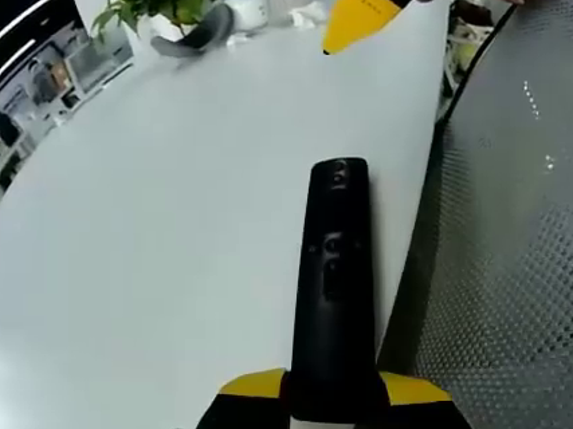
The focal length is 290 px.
> The black remote control at [334, 288] and the surface at [226, 91]: which is further from the camera? Reply in plain English.
It's the surface at [226, 91].
> Which of the two, the white table at [136, 248] or the surface at [490, 102], is further from the camera? Reply in plain English.
Farther: the white table at [136, 248]
> How far is the surface at [336, 75] from where the picture was taken? Reply in plain English.
0.287 metres from the camera.
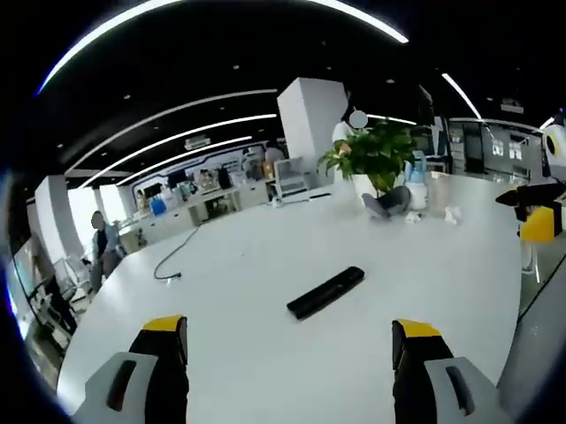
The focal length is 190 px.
> The surface at [261, 141] and the potted green plant at [376, 159]: which is further from the camera? Reply in plain English.
It's the surface at [261, 141].
> Which of the two, the white table at [266, 256] or the slim black remote control at [325, 292], is further from the camera? Reply in plain English.
Farther: the white table
> How far is the surface at [252, 175] from where the picture was taken? Reply in plain English.
3.320 metres from the camera.
